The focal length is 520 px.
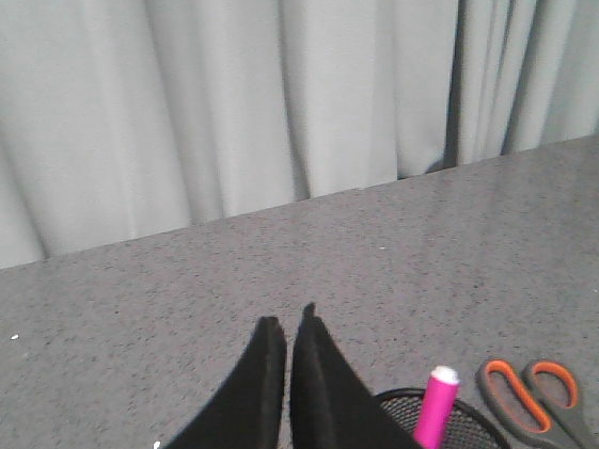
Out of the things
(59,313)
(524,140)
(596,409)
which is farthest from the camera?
(524,140)

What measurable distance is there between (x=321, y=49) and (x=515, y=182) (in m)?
0.33

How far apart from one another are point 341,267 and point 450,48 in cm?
33.4

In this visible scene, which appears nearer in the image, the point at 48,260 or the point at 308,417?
the point at 308,417

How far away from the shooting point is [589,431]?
0.39 meters

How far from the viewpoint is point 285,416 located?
1.286ft

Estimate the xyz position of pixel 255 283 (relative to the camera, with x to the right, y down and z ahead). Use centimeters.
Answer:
(-4.4, 5.9, 52.8)

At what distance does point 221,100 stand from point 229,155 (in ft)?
0.21

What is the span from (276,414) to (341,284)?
0.46 metres

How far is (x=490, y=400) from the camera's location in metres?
0.42

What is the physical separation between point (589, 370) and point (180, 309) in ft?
1.18

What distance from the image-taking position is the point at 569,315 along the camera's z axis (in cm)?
50.6

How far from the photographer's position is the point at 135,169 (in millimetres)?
531

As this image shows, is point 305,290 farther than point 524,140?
No

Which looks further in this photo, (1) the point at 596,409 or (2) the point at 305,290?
(2) the point at 305,290

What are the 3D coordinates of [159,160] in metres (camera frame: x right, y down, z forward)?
(-0.145, -0.066, 0.540)

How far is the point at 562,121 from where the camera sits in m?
0.83

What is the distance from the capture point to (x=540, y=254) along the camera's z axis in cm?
58.3

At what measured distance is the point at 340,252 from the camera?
57.4 cm

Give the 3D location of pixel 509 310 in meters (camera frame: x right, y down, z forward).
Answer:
(0.198, 0.081, 0.507)

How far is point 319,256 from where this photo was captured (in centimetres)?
56.7

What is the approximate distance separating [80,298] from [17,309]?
0.05 meters

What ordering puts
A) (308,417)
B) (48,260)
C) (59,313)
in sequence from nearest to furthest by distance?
(308,417) → (59,313) → (48,260)
